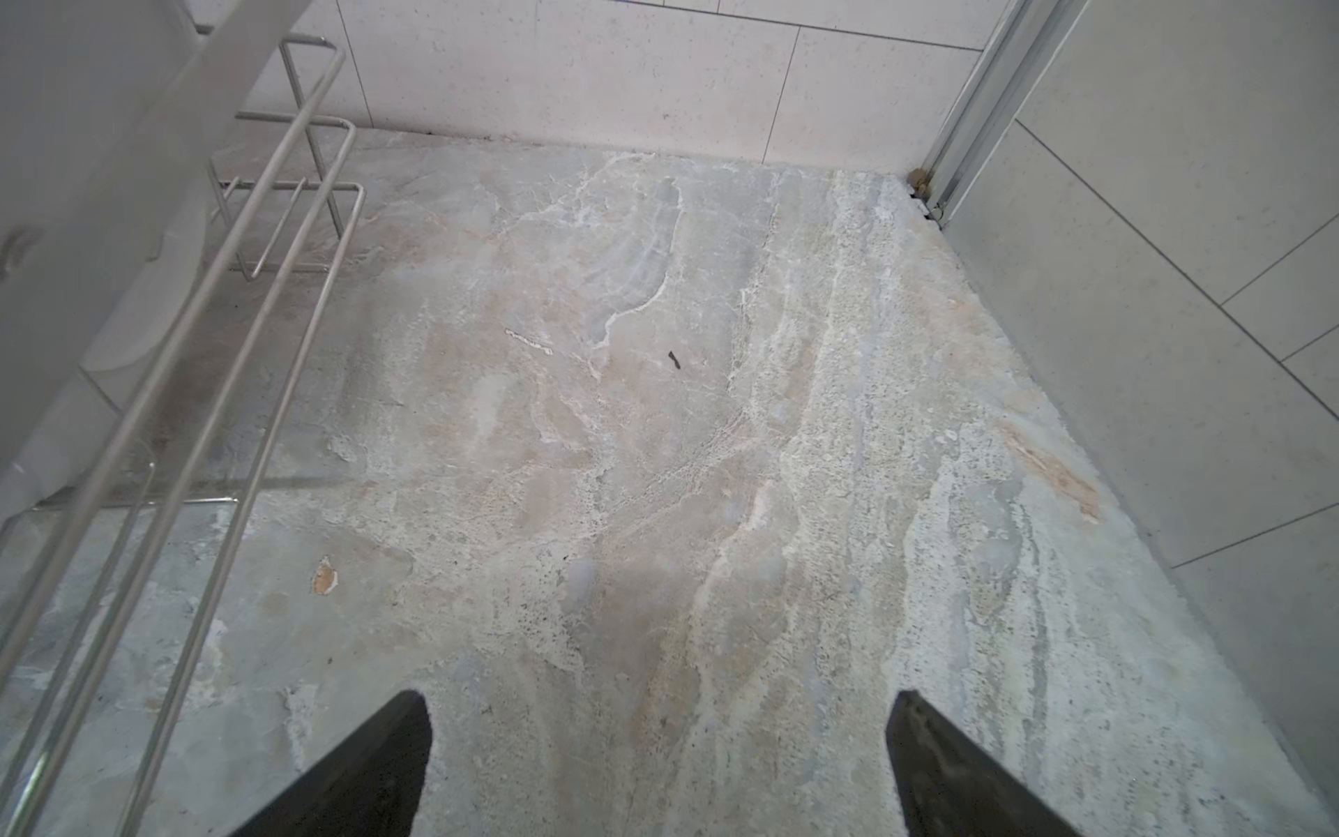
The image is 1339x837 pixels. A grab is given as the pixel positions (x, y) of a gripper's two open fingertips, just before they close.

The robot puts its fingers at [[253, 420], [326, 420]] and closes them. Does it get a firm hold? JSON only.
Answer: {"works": true}

